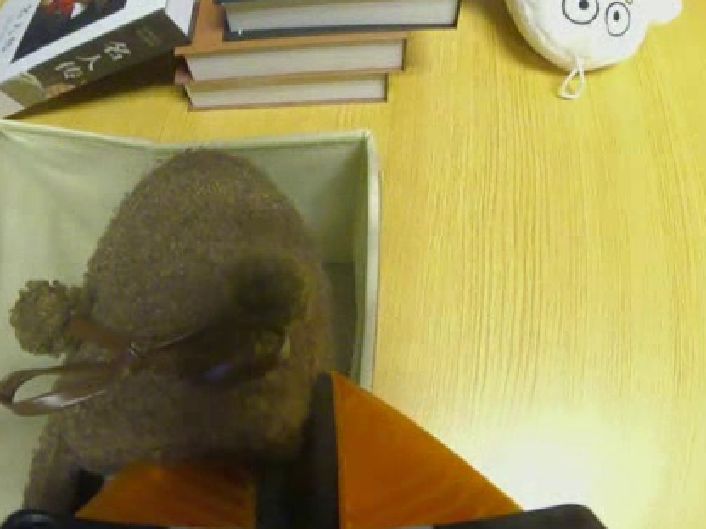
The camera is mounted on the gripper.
Find the distance between the surface at (2, 126) and the camera. Answer in m. Reply in plain English.
Answer: Roughly 0.238 m.
In three-dimensional space, how far apart are the surface at (486, 126) and the surface at (409, 404), in m? Reply in plain English.
Answer: About 0.249 m, straight-line.
Where along the depth axis is the surface at (486, 126), counting from the camera, in m? Reply in plain English.
Answer: It's roughly 0.423 m from the lens.
Range to the surface at (160, 492), in m? Reply in plain English.
Answer: I'd say 0.093 m.
Compare the depth of the surface at (571, 514) and the surface at (409, 404). Which is farther? Reply in plain English.
Answer: Probably the surface at (409, 404).
How much distance separates the camera from the surface at (635, 353), in m? Reply in plain English.
Answer: About 0.350 m.
